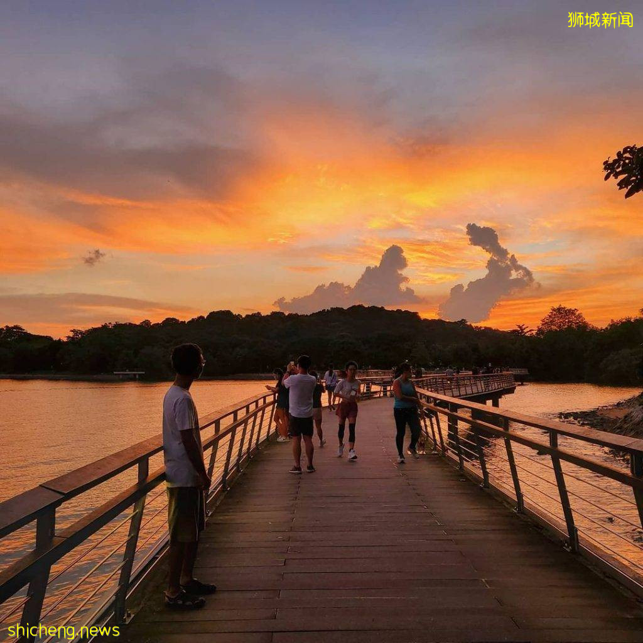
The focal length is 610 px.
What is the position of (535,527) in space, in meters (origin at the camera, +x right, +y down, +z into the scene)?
(2.01, 1.92, 5.71)

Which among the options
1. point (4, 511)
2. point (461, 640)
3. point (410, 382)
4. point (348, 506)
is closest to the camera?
point (4, 511)

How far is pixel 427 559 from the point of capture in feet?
15.6

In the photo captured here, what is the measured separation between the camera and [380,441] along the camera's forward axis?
44.4 feet

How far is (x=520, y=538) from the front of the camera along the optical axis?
5340 mm

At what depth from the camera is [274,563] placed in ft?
15.3

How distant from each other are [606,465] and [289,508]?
367 cm

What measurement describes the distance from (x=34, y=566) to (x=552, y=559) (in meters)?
3.83

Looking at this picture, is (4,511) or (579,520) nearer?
(4,511)

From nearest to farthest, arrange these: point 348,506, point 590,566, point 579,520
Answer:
point 590,566, point 348,506, point 579,520

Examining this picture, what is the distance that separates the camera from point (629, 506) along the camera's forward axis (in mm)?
18906

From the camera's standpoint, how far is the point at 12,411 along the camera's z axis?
75812 millimetres

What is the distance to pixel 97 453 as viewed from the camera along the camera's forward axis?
39344 mm

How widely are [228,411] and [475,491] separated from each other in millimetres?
3195

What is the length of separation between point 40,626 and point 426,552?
3121 mm

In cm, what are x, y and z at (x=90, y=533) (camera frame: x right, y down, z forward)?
(-109, 100, 288)

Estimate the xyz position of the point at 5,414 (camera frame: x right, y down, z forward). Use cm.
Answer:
(-3717, 1091, 7200)

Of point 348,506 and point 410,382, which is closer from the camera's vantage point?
point 348,506

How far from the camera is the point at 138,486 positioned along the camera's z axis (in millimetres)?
3738

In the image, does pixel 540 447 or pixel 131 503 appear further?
pixel 540 447

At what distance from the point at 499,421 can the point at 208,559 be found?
4299cm

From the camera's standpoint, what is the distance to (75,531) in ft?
9.00

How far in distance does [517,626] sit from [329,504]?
11.6ft
